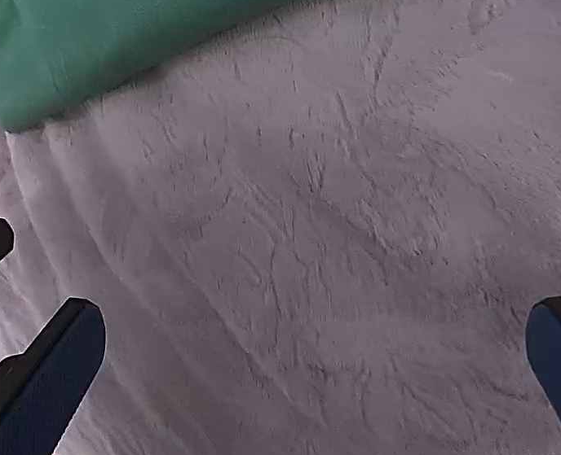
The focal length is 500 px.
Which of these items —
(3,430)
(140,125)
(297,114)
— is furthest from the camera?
(140,125)

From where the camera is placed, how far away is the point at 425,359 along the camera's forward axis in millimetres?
154

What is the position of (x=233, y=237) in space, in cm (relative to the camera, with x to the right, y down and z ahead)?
(-1.7, 0.4, 18.1)

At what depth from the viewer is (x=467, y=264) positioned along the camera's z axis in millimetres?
138

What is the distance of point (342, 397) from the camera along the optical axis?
0.177 m

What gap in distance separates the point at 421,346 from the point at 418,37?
0.308 ft

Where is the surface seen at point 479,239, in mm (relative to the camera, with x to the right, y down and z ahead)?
(55, 4, 133)

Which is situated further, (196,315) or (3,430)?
(196,315)

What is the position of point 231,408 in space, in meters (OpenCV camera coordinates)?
(-0.022, 0.080, 0.211)

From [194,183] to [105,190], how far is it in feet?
0.185

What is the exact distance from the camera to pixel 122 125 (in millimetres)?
198

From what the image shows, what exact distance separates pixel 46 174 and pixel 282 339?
0.151 m

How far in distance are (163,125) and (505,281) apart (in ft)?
0.431

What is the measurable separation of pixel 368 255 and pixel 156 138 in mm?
92

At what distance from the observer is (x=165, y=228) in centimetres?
19.9

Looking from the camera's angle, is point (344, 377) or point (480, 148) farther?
point (344, 377)

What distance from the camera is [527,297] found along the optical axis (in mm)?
131

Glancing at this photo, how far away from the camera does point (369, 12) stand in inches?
5.15

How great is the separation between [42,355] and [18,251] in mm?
224

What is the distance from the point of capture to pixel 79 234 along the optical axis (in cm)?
23.7

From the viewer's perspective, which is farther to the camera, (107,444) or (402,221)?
(107,444)

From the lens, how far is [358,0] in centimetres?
13.2

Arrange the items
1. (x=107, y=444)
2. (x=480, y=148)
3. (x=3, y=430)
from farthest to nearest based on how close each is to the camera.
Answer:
(x=107, y=444) > (x=480, y=148) > (x=3, y=430)
